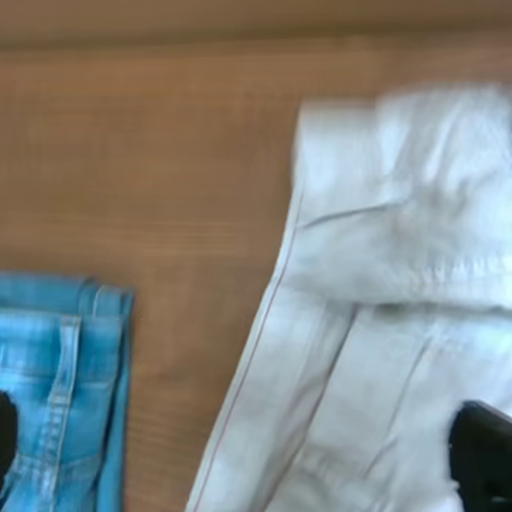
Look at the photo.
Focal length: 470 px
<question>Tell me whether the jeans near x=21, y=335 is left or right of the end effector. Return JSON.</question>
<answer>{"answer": "left"}</answer>
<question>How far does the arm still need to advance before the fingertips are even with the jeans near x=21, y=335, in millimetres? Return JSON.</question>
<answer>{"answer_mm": 172}</answer>
